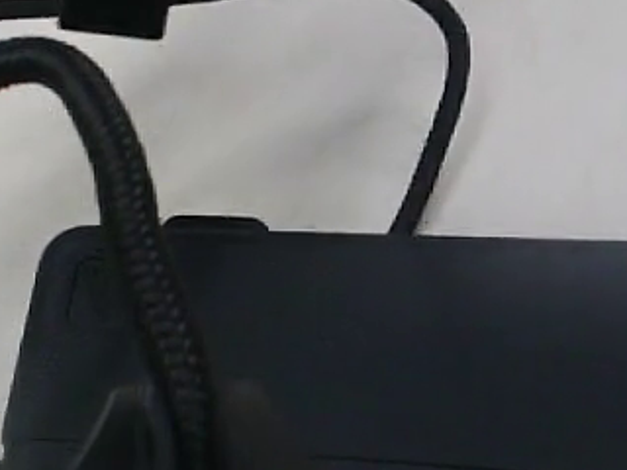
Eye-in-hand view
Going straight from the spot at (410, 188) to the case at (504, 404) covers 4.8 inches.
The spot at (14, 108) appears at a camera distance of 14.4 inches.
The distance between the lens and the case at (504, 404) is 8.6 inches.
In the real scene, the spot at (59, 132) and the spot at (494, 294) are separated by 7.6 inches, point to point.
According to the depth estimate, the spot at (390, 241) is 9.6 inches from the camera.
